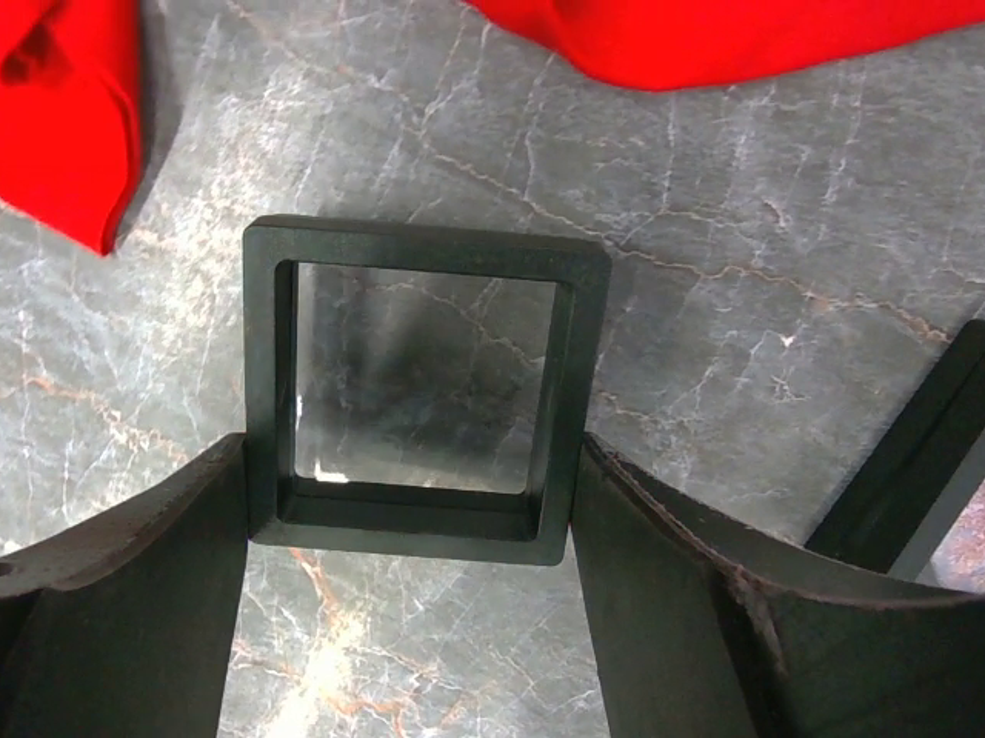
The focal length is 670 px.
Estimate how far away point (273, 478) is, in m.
0.140
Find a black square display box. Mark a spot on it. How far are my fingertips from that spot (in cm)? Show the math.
Where the fingertips would meet: at (412, 446), depth ≈ 15.0 cm
Black square display box: at (357, 515), depth ≈ 14.5 cm
Ahead = object depth - fingertip depth = 14.5 - 15.0 = -0.5 cm
Right of the fingertips ≈ -1.2 cm
Down from the fingertips ≈ 1.5 cm
Distance = √(ahead² + right² + down²) = √((-0.5)² + (-1.2)² + 1.5²) = 2.0 cm
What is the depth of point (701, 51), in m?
0.131
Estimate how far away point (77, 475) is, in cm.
18.3
